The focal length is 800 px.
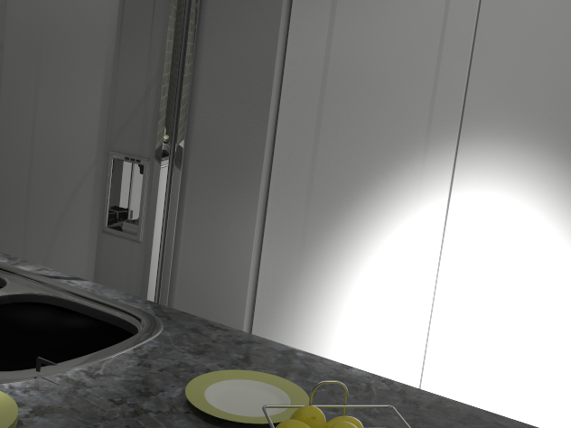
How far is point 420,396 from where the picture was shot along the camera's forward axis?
153cm

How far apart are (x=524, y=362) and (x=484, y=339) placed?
139 millimetres

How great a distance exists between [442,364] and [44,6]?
2.17m

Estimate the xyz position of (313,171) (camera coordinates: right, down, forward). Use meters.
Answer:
(0.10, -0.15, 2.78)

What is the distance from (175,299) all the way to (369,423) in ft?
5.93

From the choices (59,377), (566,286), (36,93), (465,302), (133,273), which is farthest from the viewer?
(36,93)

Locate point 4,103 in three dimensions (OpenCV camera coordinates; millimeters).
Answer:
(-1232, -486, 3548)

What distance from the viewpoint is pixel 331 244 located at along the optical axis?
2.78 meters

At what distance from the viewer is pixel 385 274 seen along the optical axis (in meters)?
2.68

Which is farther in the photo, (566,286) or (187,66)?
(187,66)

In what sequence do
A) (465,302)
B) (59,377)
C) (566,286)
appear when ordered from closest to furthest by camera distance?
(59,377) < (566,286) < (465,302)

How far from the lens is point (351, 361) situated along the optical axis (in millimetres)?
2785

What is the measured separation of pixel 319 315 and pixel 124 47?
1282 mm

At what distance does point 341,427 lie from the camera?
1008 millimetres

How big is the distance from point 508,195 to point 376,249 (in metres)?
0.49

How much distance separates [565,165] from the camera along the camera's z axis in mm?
2341

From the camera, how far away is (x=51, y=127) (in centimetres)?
342

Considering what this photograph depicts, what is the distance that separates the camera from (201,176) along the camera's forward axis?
9.79ft

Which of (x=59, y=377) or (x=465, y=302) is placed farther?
(x=465, y=302)

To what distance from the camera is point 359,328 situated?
275 centimetres

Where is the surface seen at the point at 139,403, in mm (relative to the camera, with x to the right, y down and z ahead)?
(-243, 316, 1367)

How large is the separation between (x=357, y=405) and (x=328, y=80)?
1.76 metres
